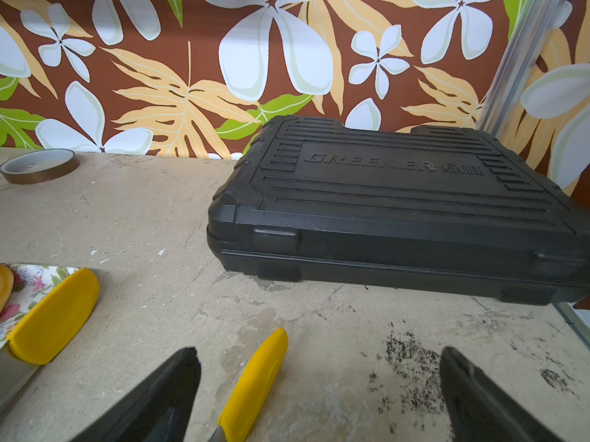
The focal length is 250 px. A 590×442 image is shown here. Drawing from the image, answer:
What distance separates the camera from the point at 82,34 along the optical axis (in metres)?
0.413

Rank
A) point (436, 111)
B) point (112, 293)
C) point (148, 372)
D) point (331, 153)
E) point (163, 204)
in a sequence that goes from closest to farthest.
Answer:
point (148, 372) < point (112, 293) < point (331, 153) < point (163, 204) < point (436, 111)

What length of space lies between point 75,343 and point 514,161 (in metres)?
0.487

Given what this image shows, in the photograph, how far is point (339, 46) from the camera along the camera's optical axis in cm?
38.4

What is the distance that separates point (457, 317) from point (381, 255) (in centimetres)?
9.5

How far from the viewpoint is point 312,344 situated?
0.670 ft

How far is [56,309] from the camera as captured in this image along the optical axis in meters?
0.201

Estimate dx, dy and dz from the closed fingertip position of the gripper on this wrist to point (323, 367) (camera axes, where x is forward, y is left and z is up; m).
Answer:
(0.096, -0.014, -0.055)

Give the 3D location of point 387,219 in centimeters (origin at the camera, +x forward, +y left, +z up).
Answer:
(20.6, -7.9, 0.1)

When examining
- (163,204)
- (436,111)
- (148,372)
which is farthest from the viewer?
(436,111)

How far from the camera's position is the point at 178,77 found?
17.08 inches

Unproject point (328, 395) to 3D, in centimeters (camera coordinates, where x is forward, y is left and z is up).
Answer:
(17.7, -2.5, -11.7)

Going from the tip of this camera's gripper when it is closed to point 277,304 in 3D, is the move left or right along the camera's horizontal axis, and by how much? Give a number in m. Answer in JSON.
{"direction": "left", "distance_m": 0.024}

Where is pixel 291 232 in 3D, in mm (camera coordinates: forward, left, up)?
(207, 2, -9)

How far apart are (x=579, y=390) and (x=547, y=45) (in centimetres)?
41.6

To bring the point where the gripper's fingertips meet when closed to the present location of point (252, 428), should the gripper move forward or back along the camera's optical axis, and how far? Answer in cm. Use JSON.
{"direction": "forward", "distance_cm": 7.1}

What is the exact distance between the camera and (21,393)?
187 mm

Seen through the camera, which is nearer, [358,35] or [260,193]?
[260,193]

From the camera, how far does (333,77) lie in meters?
0.410

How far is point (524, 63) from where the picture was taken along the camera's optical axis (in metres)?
0.350

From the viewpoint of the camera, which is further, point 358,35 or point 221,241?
point 358,35

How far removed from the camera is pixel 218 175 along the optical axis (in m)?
0.420

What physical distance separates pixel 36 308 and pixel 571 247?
408 millimetres

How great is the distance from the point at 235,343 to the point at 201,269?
3.54 inches

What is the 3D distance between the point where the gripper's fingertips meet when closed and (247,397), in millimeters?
78

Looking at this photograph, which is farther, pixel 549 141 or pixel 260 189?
pixel 549 141

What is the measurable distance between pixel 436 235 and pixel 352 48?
324 mm
